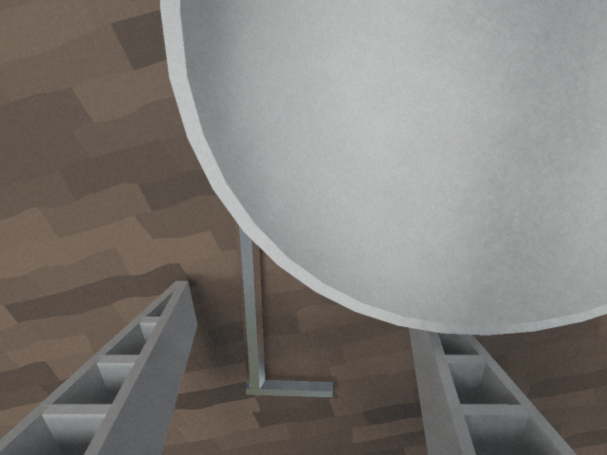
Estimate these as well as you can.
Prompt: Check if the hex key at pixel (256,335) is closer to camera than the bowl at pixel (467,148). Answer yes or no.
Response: No.

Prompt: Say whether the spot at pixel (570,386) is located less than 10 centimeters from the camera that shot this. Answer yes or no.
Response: No.

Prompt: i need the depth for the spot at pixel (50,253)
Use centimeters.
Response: It's roughly 14.6 centimeters from the lens.

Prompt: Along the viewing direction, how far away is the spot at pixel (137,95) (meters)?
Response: The spot at pixel (137,95) sits about 0.118 meters away.

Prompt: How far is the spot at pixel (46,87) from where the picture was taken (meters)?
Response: Around 0.118 meters.

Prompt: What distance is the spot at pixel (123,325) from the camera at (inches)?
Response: Its depth is about 6.3 inches.

